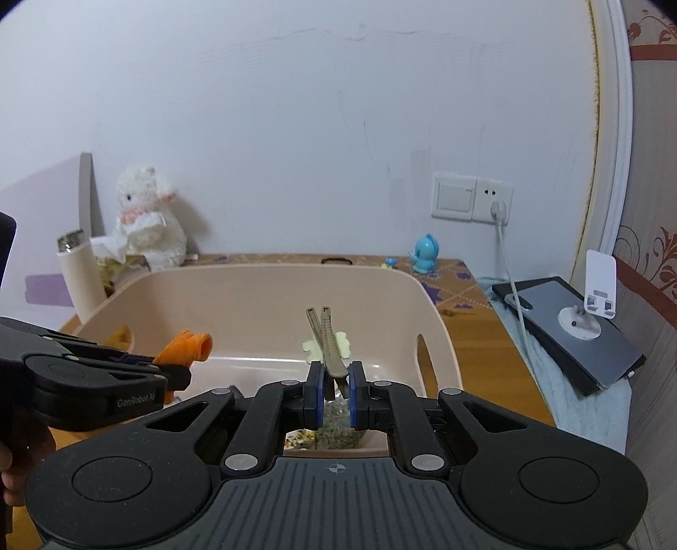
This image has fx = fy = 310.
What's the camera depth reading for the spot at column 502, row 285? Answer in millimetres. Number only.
612

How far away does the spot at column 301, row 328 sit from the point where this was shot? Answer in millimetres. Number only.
342

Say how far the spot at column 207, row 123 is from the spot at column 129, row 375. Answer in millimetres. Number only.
572

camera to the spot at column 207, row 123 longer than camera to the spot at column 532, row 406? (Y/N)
Y

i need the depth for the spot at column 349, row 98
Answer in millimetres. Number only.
498

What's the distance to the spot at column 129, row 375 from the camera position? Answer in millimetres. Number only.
131

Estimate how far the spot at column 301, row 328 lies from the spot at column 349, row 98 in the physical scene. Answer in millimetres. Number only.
432

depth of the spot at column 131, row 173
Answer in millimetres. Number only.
489

